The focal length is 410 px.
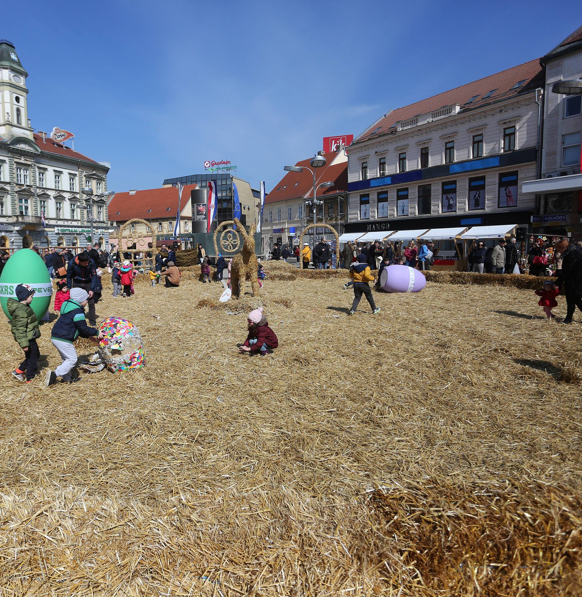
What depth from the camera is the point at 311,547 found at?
8.73 feet

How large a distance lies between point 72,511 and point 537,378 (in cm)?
558

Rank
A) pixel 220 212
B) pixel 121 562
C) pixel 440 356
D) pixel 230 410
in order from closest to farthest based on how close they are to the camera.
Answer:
pixel 121 562
pixel 230 410
pixel 440 356
pixel 220 212

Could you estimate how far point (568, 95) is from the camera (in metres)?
24.5

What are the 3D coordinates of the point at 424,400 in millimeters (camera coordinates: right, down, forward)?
(1630, 1251, 4965)

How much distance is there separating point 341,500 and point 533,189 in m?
27.6

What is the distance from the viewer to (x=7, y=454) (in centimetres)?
403

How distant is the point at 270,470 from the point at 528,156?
3118 centimetres

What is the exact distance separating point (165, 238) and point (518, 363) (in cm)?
5861

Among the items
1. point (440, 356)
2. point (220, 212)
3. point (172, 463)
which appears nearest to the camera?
point (172, 463)

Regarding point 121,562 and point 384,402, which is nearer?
point 121,562

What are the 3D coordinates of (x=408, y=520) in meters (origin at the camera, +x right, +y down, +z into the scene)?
(0.80, 1.51, 2.77)

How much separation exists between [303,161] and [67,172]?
32.0 m

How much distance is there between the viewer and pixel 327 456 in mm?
3783

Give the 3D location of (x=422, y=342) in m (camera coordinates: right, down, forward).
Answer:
(2.48, 0.83, 7.66)

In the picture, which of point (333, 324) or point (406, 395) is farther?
point (333, 324)

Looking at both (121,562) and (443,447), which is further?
(443,447)

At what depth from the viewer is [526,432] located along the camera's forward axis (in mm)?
3996

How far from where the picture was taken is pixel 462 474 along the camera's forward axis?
331 centimetres

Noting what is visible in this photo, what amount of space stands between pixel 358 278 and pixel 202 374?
513cm

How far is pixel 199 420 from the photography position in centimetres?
465

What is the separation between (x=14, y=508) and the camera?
9.98ft

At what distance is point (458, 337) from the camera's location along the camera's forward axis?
25.9 feet
